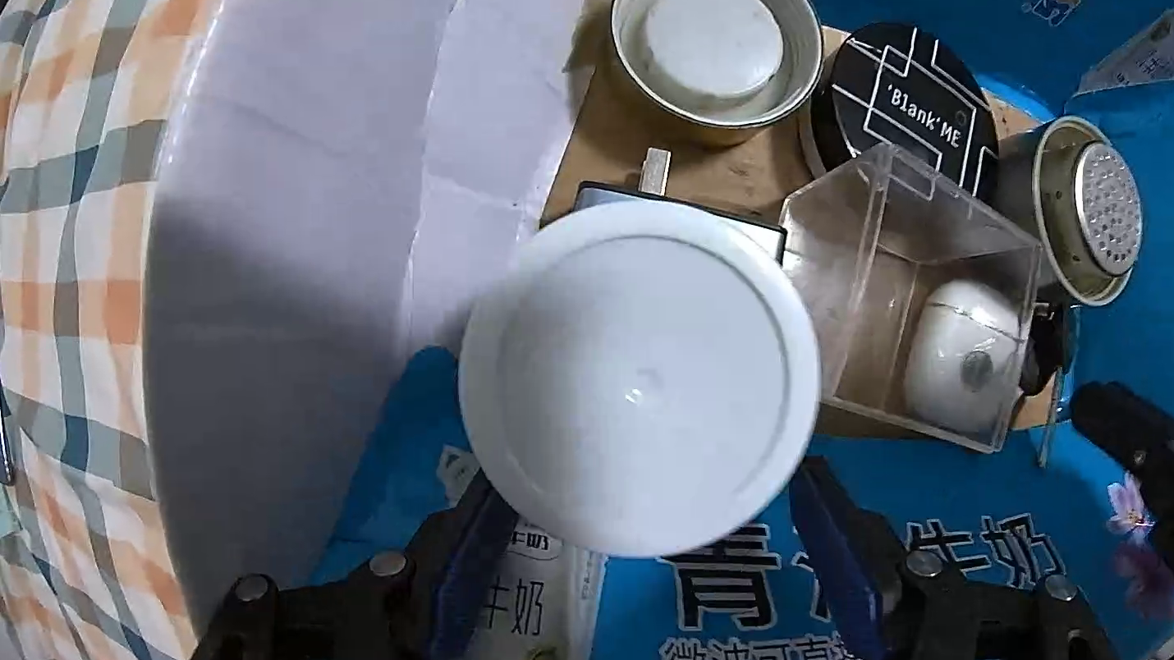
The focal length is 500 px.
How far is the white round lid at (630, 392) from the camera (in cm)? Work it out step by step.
Physical size ≈ 6.5 cm
Opposite edges: (526, 518), (755, 243)
Size in the image = √((755 - 526)² + (518 - 243)²) = 358 px
Distance from the camera = focal length · physical size / size in the image = 500 · 6.5 / 358 = 9.1 cm
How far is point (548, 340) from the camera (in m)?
0.084
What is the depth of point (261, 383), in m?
0.070
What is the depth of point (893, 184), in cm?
13.4
